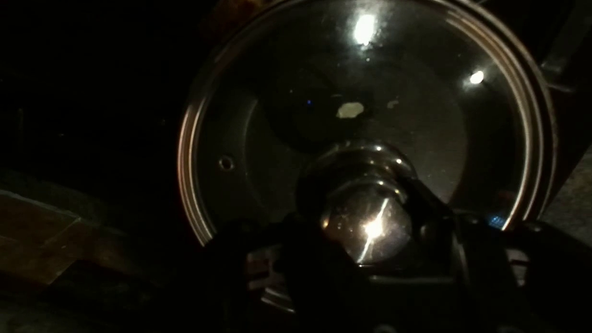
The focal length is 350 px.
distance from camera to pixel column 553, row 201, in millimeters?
Approximately 291 millimeters.
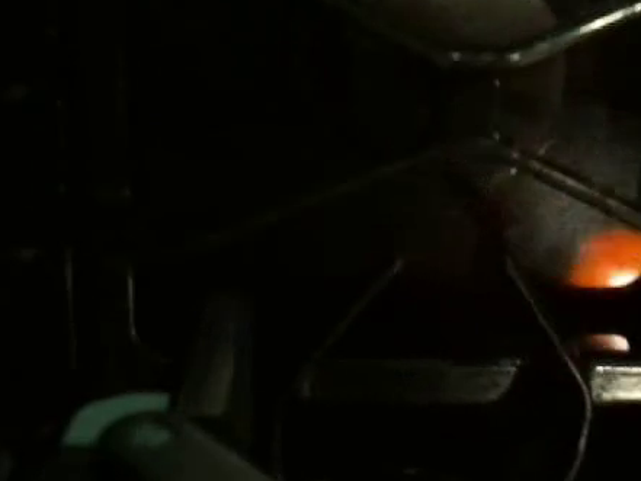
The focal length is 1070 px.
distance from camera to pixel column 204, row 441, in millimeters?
Approximately 116 millimeters.
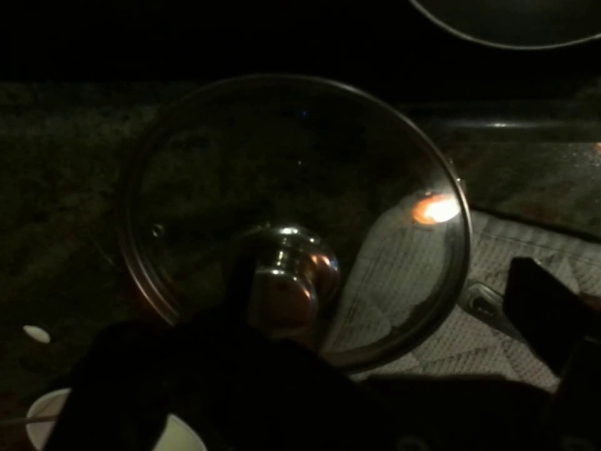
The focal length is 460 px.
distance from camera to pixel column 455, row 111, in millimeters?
Approximately 224 millimeters.
